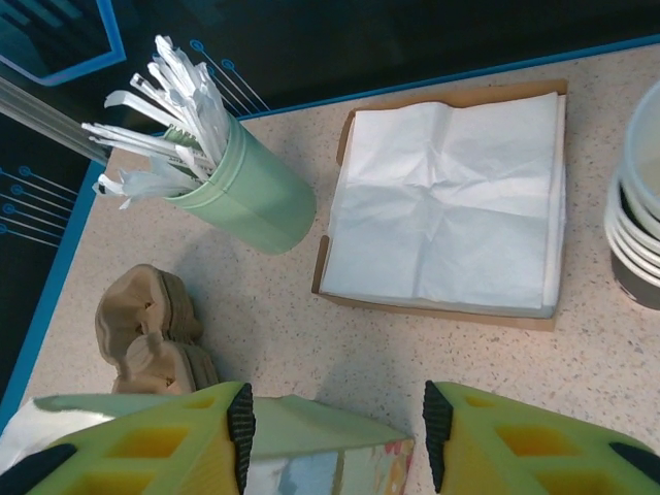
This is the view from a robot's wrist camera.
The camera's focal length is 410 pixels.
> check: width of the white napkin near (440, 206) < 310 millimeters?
Yep
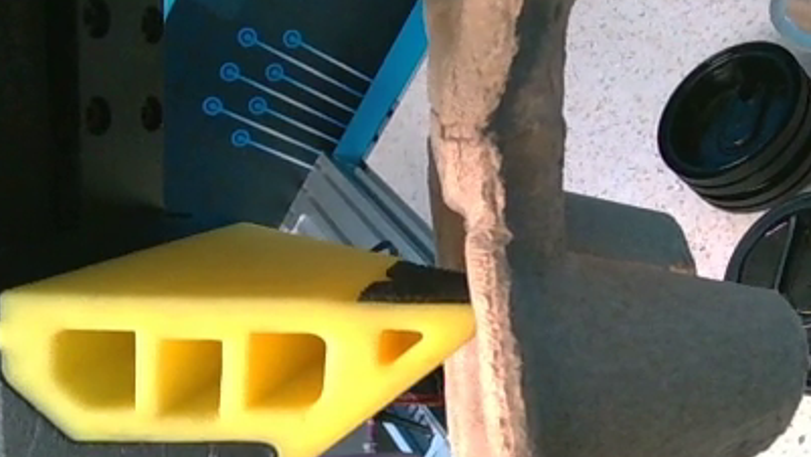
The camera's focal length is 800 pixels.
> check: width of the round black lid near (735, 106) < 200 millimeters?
Yep
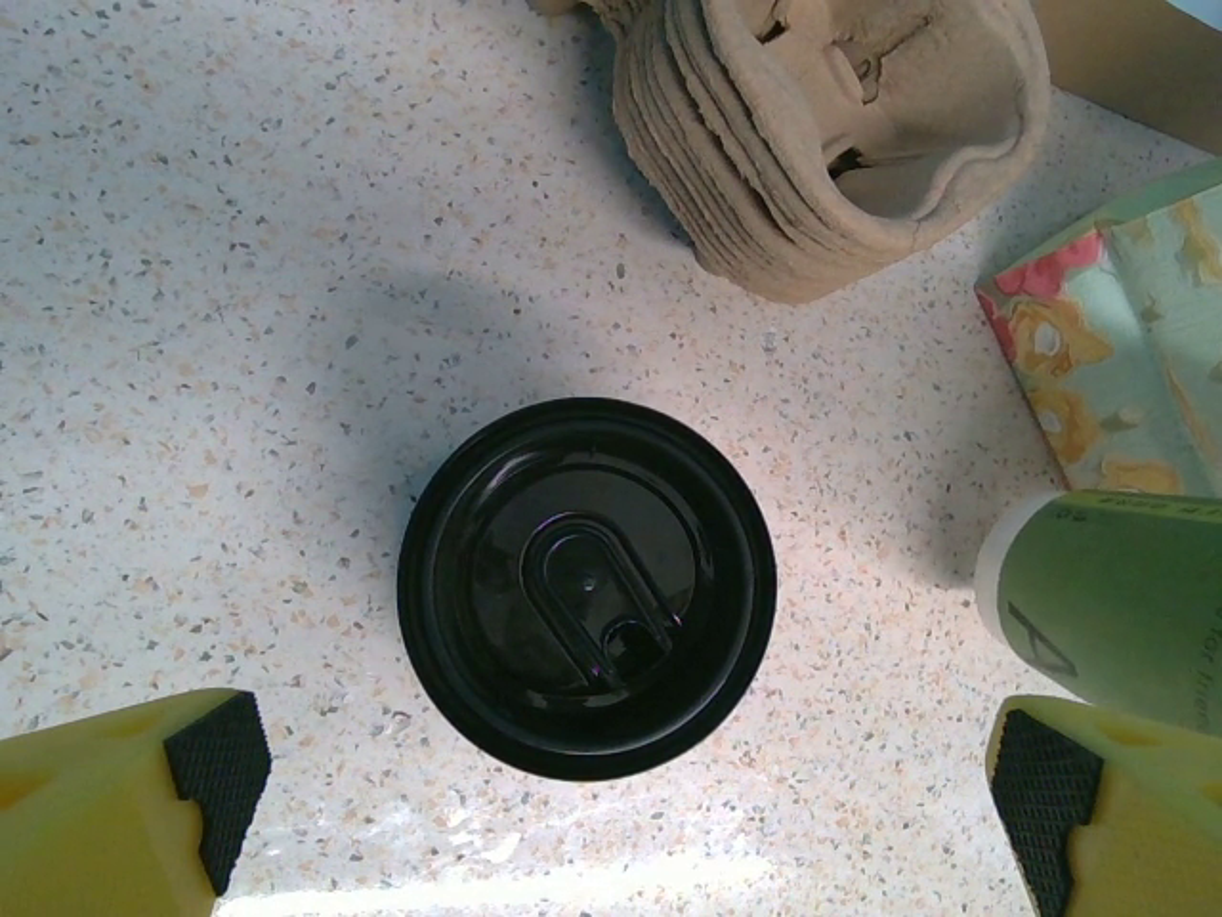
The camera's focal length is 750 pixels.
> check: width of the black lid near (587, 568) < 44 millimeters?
Nope
